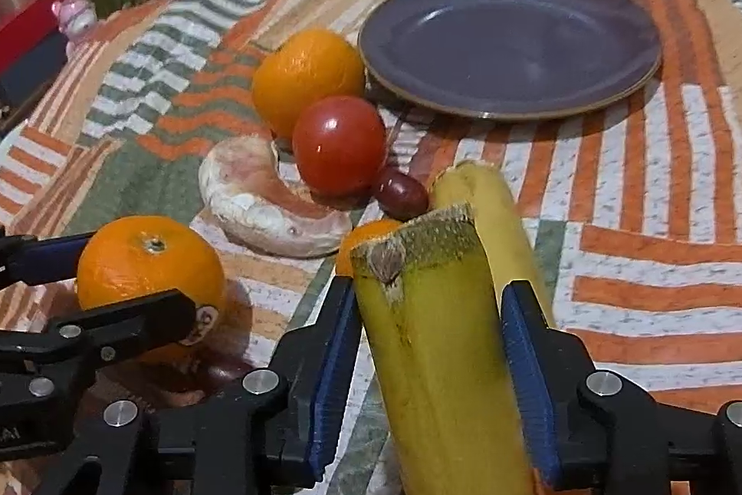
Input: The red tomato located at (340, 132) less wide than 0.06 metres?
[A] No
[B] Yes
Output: [B]
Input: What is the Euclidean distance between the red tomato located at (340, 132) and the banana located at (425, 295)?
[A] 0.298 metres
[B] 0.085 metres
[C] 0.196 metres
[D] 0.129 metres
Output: [D]
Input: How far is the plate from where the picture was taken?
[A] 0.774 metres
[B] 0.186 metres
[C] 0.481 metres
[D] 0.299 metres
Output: [D]
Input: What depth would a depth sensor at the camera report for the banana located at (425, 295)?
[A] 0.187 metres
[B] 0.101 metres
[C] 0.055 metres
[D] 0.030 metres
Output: [B]
